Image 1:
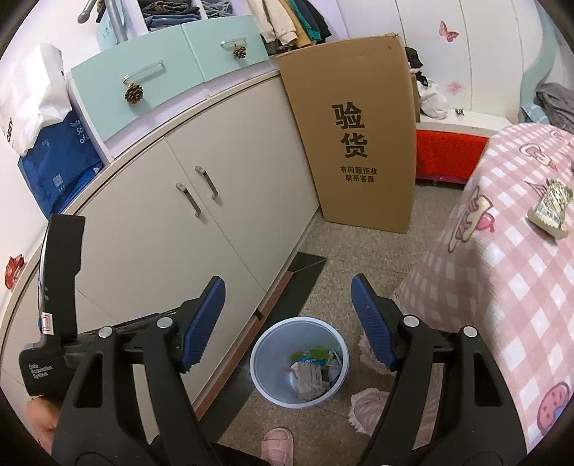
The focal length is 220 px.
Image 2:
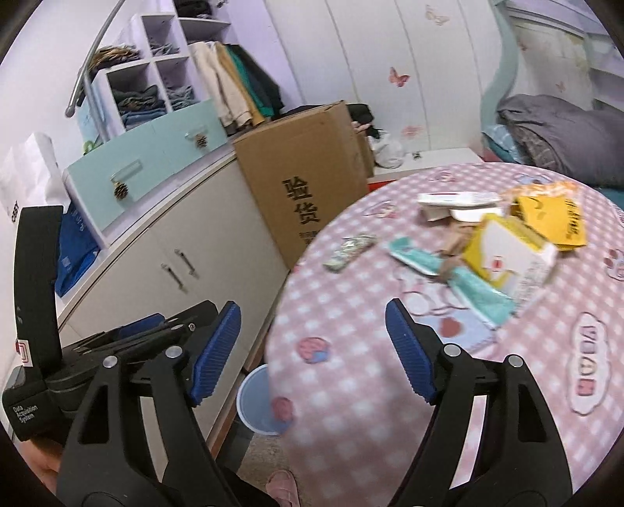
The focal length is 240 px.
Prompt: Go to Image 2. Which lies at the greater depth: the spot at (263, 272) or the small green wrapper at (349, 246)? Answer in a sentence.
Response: When the spot at (263, 272) and the small green wrapper at (349, 246) are compared by camera distance, the farther is the spot at (263, 272).

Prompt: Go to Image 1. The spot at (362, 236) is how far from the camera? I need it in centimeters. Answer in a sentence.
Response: The scene depth at the spot at (362, 236) is 100.1 cm.

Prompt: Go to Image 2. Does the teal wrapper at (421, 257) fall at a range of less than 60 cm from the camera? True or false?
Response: true

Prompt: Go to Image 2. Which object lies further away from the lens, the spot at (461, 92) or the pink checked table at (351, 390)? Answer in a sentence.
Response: Of the spot at (461, 92) and the pink checked table at (351, 390), the one with the larger depth is the spot at (461, 92).

